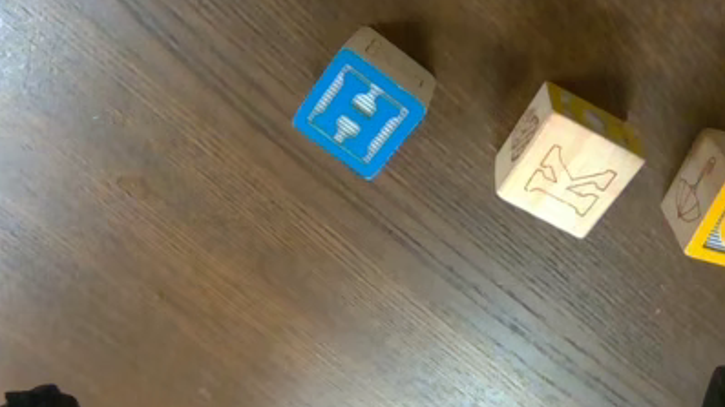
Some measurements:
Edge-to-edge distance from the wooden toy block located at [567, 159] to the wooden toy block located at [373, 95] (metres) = 0.03
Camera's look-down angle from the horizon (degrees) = 60
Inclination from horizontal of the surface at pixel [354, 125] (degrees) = 5
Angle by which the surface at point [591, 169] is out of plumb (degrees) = 88
